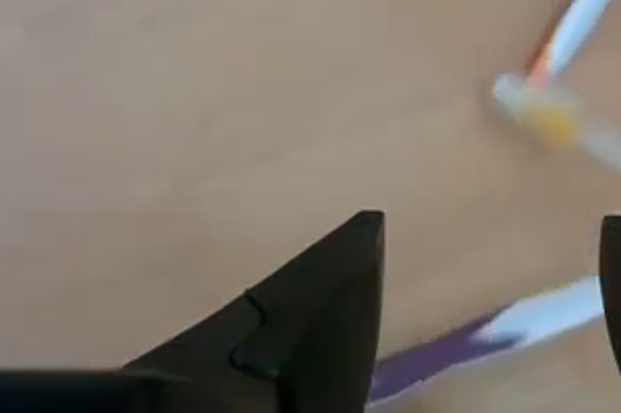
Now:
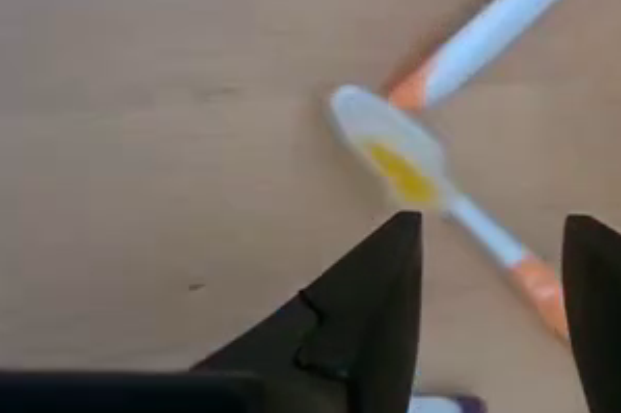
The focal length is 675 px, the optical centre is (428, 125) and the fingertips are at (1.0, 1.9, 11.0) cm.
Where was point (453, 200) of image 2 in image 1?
[589, 134]
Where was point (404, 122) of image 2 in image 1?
[542, 91]
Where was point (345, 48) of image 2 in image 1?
[490, 53]
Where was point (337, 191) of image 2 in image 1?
[511, 146]
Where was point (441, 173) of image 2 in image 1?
[578, 117]
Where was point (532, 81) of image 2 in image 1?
out of view
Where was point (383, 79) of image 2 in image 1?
[521, 67]
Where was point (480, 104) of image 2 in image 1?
[595, 63]
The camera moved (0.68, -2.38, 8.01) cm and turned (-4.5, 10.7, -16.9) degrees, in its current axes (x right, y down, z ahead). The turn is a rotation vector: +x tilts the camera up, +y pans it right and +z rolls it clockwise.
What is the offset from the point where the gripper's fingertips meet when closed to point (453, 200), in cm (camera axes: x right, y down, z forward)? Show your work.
Same point in image 1: (589, 134)
Lens distortion: small
Corrected for the turn = (589, 134) rotated by (4.5, -10.7, 16.9) degrees = (460, 109)
Disparity in y = 109 - 200 = -91 px
Pixels from centre = 109 - 125 = -16 px
Depth = (focal length * move down - pixels from centre * move ahead) / disparity = (675 * (-2.38) - (-16) * 8.01) / (-91) = (-1606.5 - (-128.16)) / (-91) = -1478.34 / (-91) = 16.2 cm
Right of the camera = (x - centre x) * depth / focal length = (453 - 428) * 16.2 / 675 = 0.6 cm
Down from the camera = (y - centre y) * depth / focal length = (200 - 125) * 16.2 / 675 = 1.8 cm
From the fingertips = (right, down, depth) - fingertips = (0.6, 1.8, 16.2) - (1.0, 1.9, 11.0) = (-0.4, -0.1, 5.2) cm
Between the fingers? no
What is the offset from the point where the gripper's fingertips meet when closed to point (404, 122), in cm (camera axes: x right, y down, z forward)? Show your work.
Same point in image 1: (542, 91)
Lens distortion: small
Corrected for the turn = (542, 91) rotated by (4.5, -10.7, 16.9) degrees = (430, 55)
Disparity in y = 55 - 122 = -67 px
Pixels from centre = 55 - 125 = -70 px
Depth = (focal length * move down - pixels from centre * move ahead) / disparity = (675 * (-2.38) - (-70) * 8.01) / (-67) = (-1606.5 - (-560.7)) / (-67) = -1045.8 / (-67) = 15.6 cm
Right of the camera = (x - centre x) * depth / focal length = (404 - 428) * 15.6 / 675 = -0.6 cm
Down from the camera = (y - centre y) * depth / focal length = (122 - 125) * 15.6 / 675 = -0.1 cm
From the fingertips = (right, down, depth) - fingertips = (-0.6, -0.1, 15.6) - (1.0, 1.9, 11.0) = (-1.6, -2.0, 4.6) cm
Between the fingers? no
